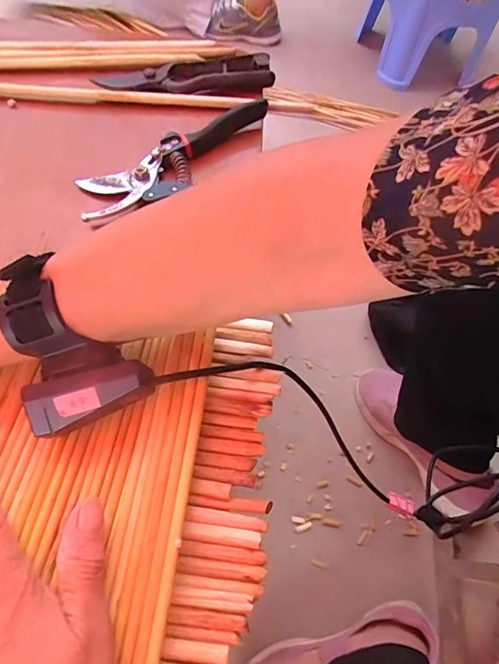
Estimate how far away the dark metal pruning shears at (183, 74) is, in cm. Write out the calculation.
Edge pixels: (95, 85), (274, 73)
Actual size across the view ≈ 19.7 cm
Apparent size = √((274 − 95)² + (85 − 73)²) = 179 px
Focal length ≈ 440 px
Distance from the camera = focal length × actual size ÷ apparent size = 440 × 19.7 ÷ 179 = 48.4 cm
